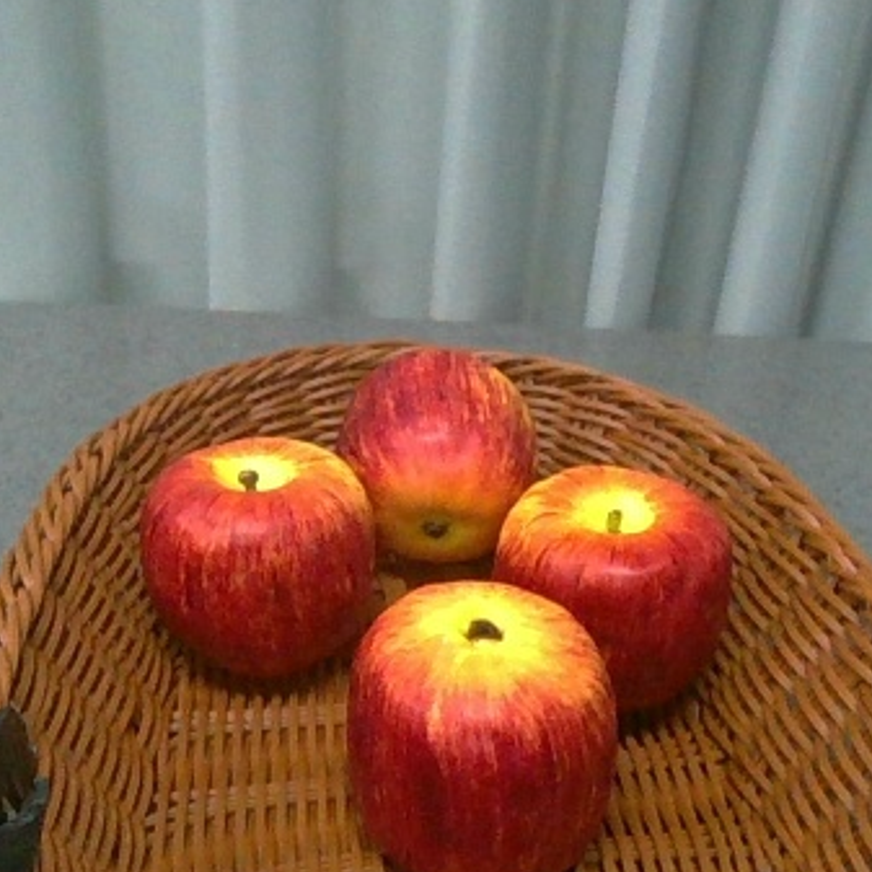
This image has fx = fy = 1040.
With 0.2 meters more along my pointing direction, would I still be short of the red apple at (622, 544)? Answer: No
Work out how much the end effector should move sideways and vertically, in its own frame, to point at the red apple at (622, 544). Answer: 0.065 meters right, 0.081 meters down
